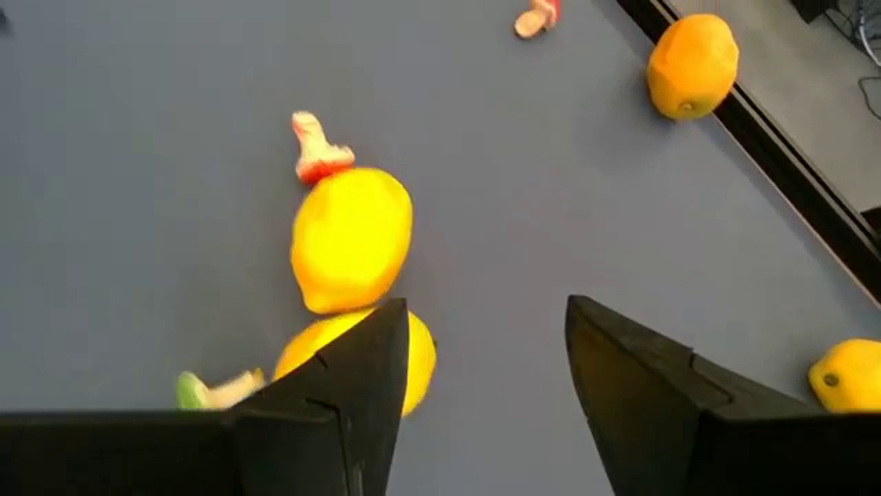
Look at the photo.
<question>How much should the hand move in the plane at right angles to the fingers to point right at the yellow lemon @ column 353, row 221?</question>
<answer>Left by 46 millimetres, up by 0 millimetres</answer>
<question>What's the distance from the claw tips to the orange-yellow fruit @ column 693, row 62?</question>
<answer>275 millimetres</answer>
<question>how far away is the yellow lemon @ column 353, row 221 from the camera in this shot</question>
<answer>186 millimetres</answer>
